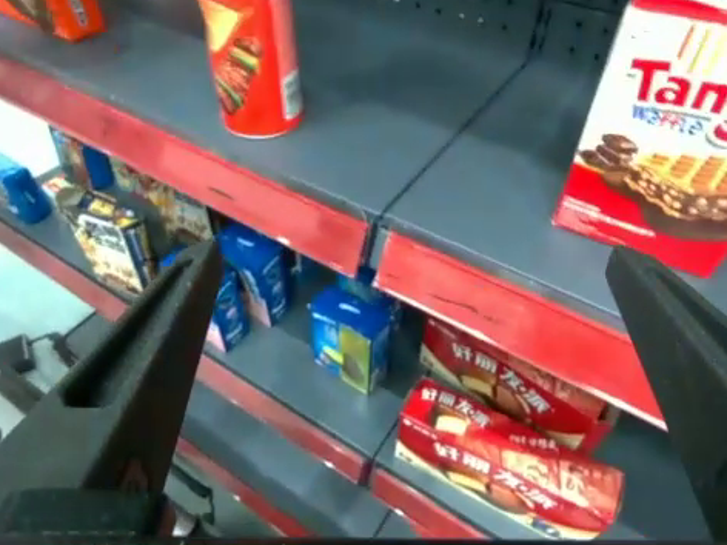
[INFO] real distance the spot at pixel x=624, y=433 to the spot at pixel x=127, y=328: 71.2 centimetres
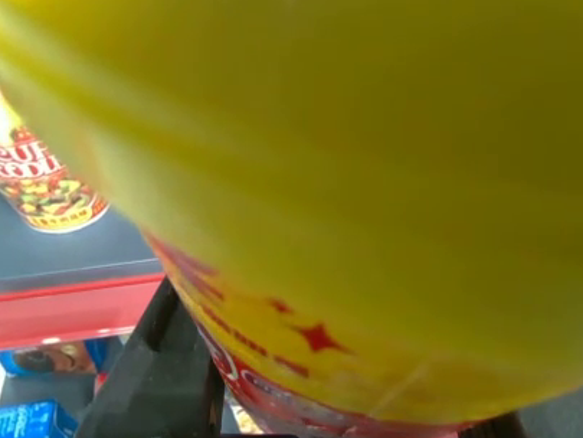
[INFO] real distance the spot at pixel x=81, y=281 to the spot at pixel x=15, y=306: 4.4 centimetres
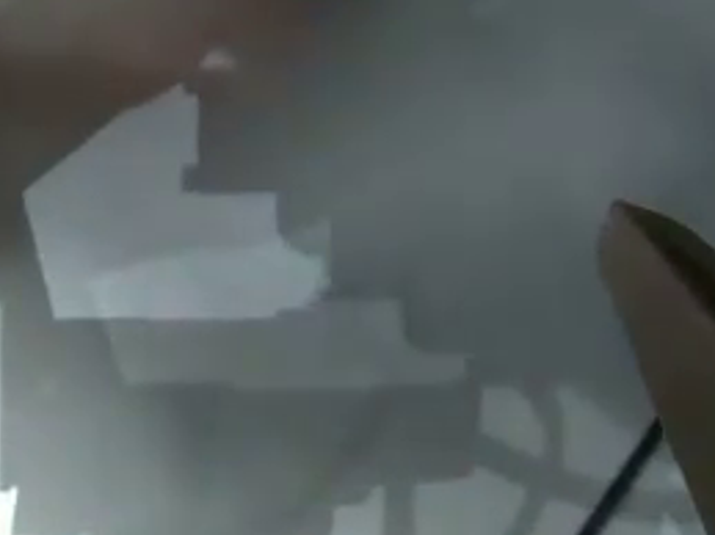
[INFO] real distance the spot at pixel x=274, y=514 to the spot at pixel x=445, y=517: 3.6 centimetres
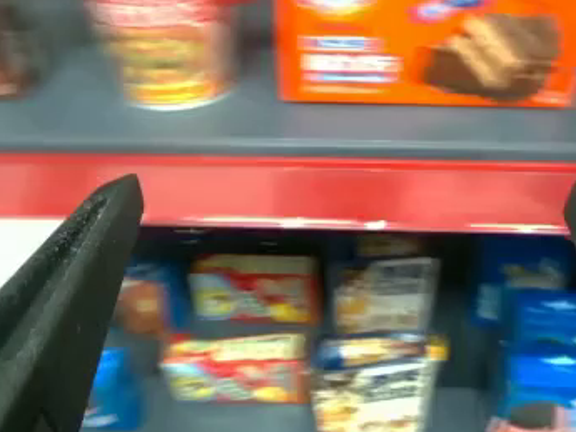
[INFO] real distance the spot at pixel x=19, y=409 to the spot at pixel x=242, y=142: 25.4 centimetres
